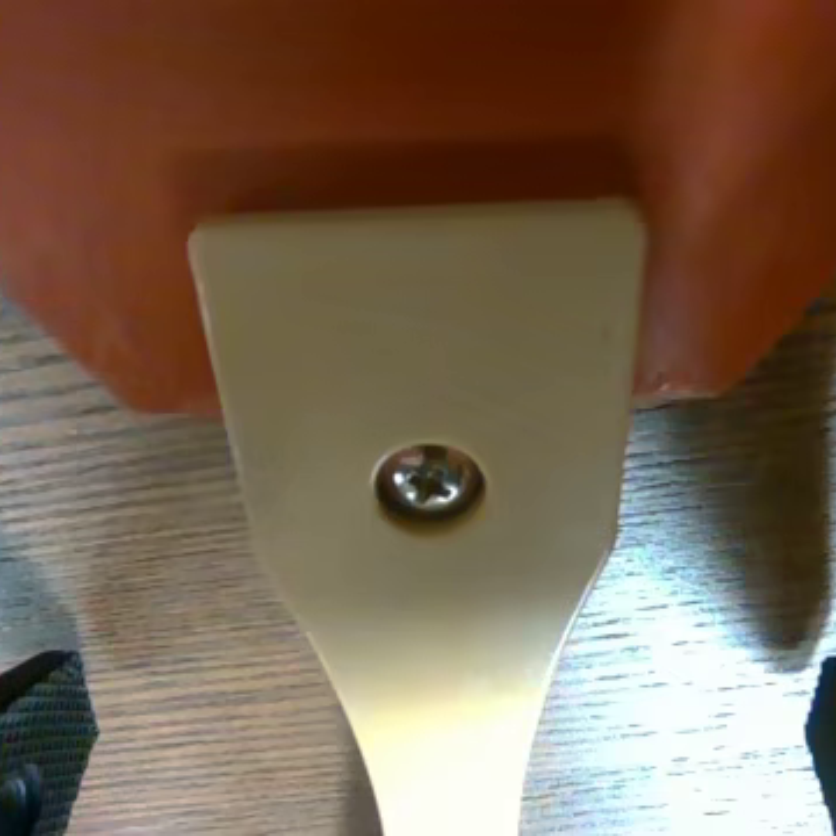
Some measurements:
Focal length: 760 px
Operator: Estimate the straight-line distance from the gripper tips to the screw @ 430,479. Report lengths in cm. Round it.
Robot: around 4 cm
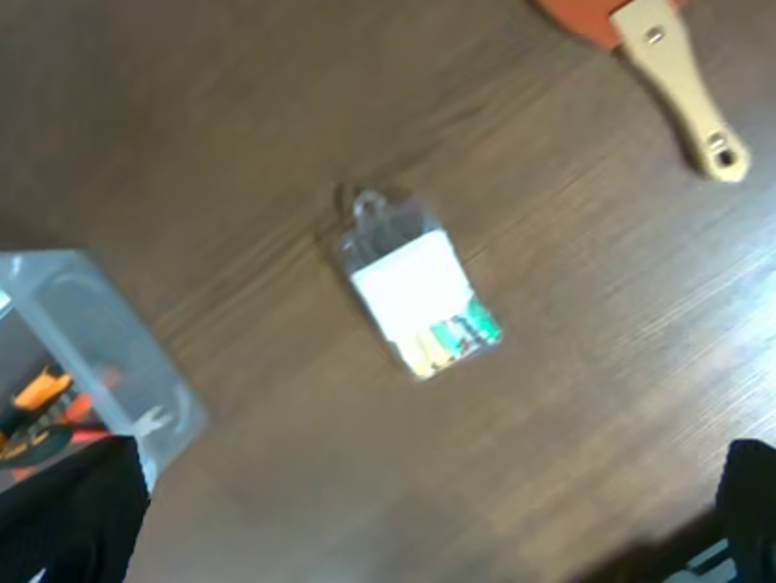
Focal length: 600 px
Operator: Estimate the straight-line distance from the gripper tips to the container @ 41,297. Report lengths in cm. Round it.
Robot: around 35 cm
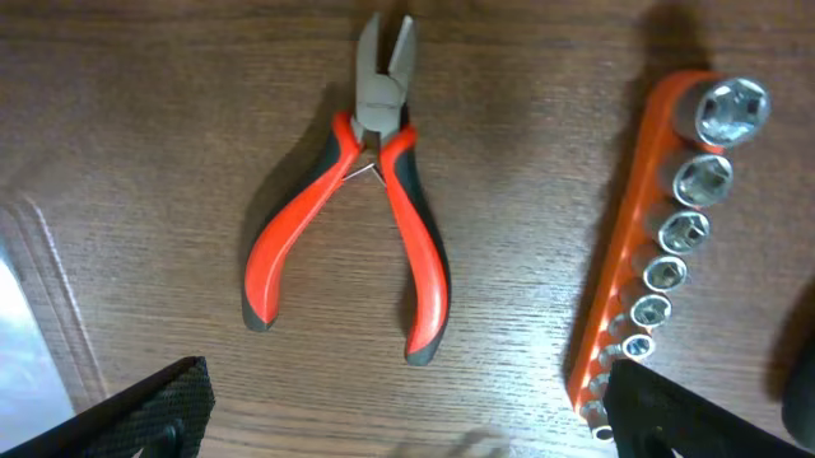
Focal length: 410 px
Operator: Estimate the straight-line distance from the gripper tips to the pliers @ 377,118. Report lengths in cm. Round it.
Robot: around 7 cm
